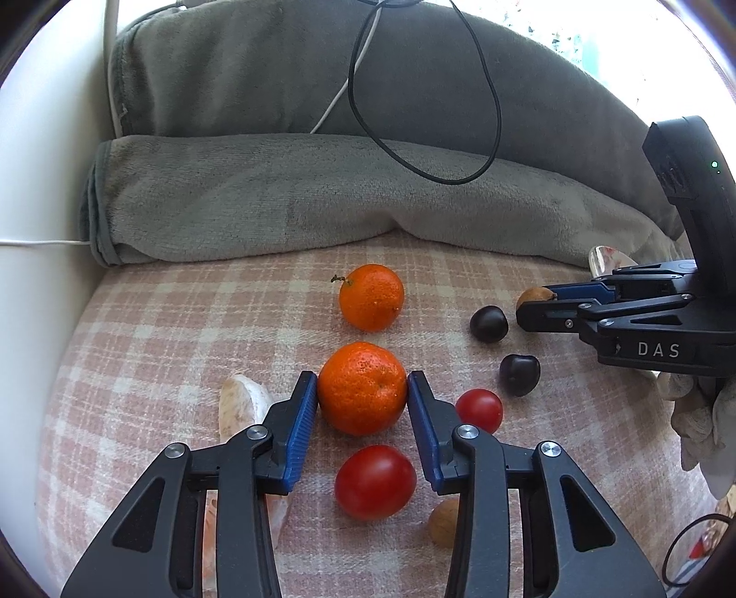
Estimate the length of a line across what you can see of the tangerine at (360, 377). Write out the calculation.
Actual size ≈ 3.9 cm
Endpoints: (353, 342), (371, 433)
Size in the image = √((371 − 353)² + (433 − 342)²) = 93 px
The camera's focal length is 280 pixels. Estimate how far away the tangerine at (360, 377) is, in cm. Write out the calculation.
Distance = focal length × actual size / size in the image = 280 × 3.9 / 93 = 11.7 cm
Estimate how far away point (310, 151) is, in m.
0.178
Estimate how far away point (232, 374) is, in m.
0.133
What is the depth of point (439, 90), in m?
0.165
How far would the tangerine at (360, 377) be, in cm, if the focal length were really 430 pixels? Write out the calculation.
Distance = focal length × actual size / size in the image = 430 × 3.9 / 93 = 18.0 cm
